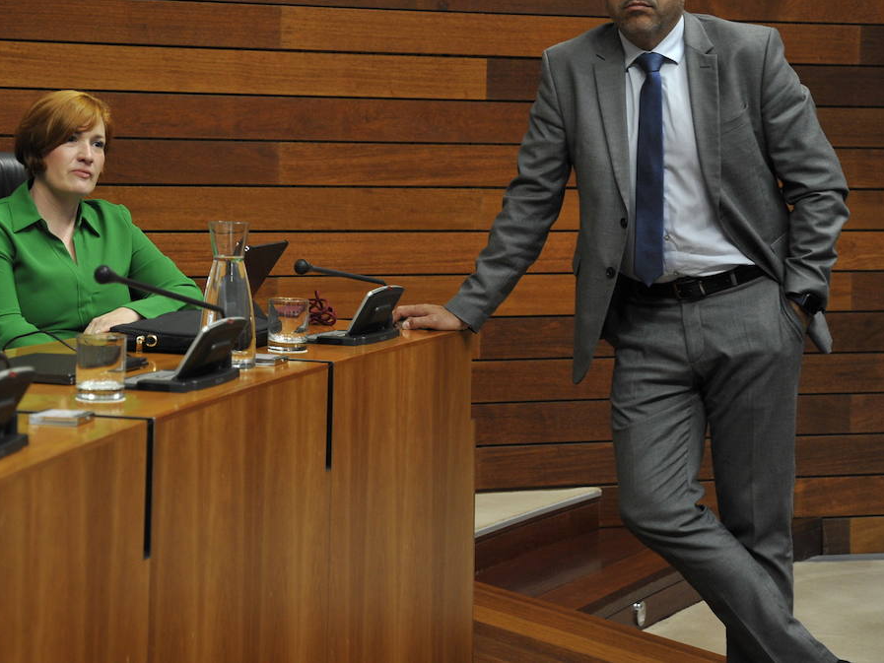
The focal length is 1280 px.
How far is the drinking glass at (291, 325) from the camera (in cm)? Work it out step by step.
Endpoints: (288, 297), (288, 353)
True size ≈ 9.7 cm
Size in pixels = 353 - 297 = 56 px
Distance = focal length × true size / size in pixels = 1280 × 9.7 / 56 = 221.7 cm
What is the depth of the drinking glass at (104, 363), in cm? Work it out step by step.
Endpoints: (101, 332), (101, 403)
True size ≈ 9.0 cm
Size in pixels = 403 - 332 = 71 px
Distance = focal length × true size / size in pixels = 1280 × 9.0 / 71 = 162.3 cm
